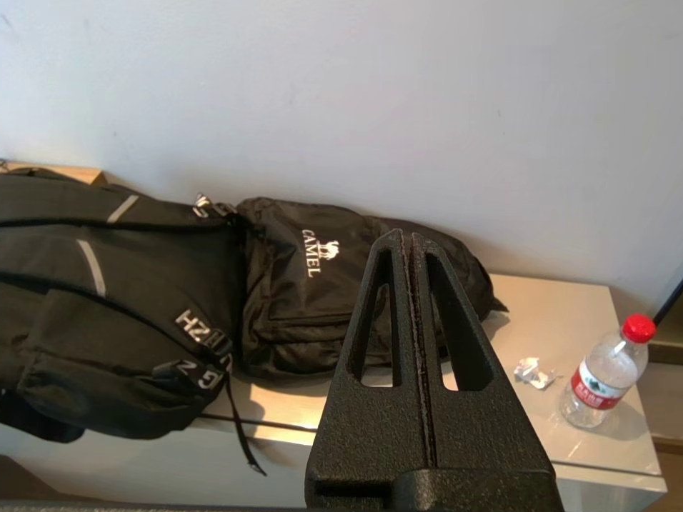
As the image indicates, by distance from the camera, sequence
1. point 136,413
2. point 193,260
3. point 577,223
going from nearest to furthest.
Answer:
1. point 136,413
2. point 193,260
3. point 577,223

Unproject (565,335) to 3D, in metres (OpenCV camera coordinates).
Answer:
(0.358, 0.128, 0.721)

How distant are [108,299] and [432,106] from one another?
1.539 ft

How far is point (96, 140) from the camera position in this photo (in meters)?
0.778

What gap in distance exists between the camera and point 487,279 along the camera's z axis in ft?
2.328

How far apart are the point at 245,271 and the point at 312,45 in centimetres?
34.8

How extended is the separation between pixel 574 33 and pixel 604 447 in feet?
1.732

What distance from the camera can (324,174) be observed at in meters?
0.742

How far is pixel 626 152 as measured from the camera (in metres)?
0.624

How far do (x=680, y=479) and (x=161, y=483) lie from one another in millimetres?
1216

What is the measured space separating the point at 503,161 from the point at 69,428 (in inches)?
27.69

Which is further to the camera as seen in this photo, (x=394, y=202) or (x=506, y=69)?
(x=394, y=202)

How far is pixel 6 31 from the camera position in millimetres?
671

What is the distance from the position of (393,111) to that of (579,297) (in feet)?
1.492

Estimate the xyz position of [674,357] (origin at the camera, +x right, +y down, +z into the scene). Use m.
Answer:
(0.687, 0.209, 0.910)

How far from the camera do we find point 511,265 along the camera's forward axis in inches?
31.79

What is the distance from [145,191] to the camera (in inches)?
32.99

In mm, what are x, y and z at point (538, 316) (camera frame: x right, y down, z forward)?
(326, 101, 750)

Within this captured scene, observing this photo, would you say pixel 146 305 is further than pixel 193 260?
No

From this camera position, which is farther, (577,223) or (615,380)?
(577,223)

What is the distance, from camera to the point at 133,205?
63.7 cm

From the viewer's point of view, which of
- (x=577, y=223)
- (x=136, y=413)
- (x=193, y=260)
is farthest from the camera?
(x=577, y=223)

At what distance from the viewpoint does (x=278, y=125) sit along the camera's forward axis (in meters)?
0.695
